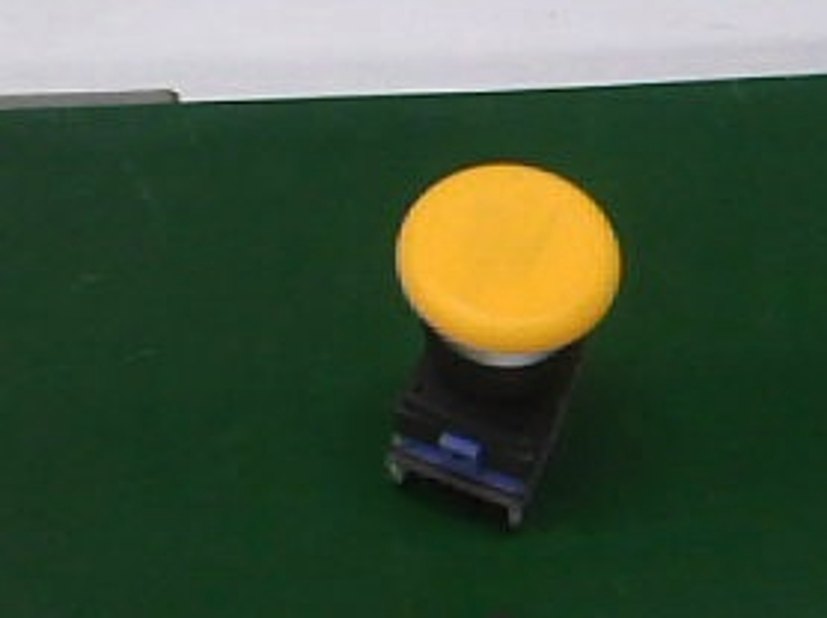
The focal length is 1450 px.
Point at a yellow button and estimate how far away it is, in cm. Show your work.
Position in the image: (507, 248)
Endpoints: (400, 258), (620, 258)
Size in the image = 620 − 400 = 220 px
Actual size ≈ 3.8 cm
Depth = focal length × actual size ÷ size in the image = 1450 × 3.8 ÷ 220 = 25.0 cm
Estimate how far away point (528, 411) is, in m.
0.280
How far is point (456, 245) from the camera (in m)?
0.248
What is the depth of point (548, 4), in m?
0.465
